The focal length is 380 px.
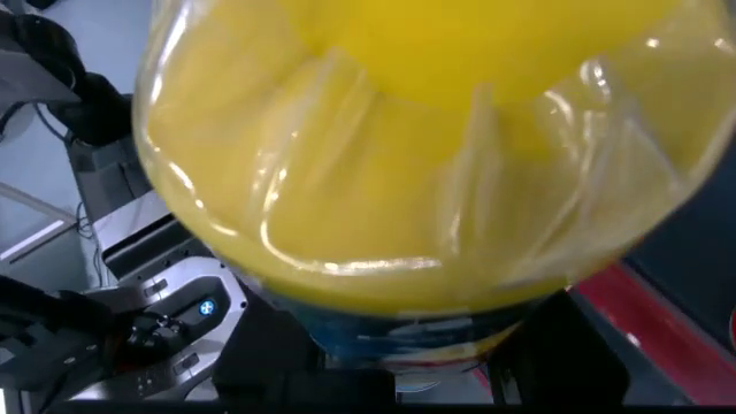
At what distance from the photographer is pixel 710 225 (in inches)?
10.12

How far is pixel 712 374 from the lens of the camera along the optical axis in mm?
224

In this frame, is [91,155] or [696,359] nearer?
[696,359]

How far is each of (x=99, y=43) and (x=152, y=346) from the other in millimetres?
2389

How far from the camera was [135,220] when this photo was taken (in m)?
0.48

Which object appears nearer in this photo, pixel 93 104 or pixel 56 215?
pixel 93 104

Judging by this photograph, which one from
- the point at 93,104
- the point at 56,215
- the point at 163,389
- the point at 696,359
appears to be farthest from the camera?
the point at 56,215

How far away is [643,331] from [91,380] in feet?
1.61

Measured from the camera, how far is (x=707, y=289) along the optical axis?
0.24m

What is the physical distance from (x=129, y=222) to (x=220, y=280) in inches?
5.59

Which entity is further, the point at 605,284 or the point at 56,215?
the point at 56,215

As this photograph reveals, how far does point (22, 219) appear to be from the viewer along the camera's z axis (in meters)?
1.69

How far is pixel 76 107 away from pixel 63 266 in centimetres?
150.4

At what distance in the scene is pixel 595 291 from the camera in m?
0.27

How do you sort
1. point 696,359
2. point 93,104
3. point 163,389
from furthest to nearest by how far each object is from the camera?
point 93,104 → point 163,389 → point 696,359

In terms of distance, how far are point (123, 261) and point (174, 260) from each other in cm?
6.0

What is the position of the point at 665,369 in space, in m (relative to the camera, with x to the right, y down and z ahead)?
(0.195, 0.104, 0.244)

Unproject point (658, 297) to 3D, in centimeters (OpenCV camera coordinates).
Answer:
(19.1, 5.7, 24.4)

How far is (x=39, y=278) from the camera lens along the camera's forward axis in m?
1.59

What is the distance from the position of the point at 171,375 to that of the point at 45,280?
1.62m

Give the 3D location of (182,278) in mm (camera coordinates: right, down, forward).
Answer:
(-219, 84, 454)

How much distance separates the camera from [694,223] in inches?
10.20

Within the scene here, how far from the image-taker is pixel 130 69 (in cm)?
198.7
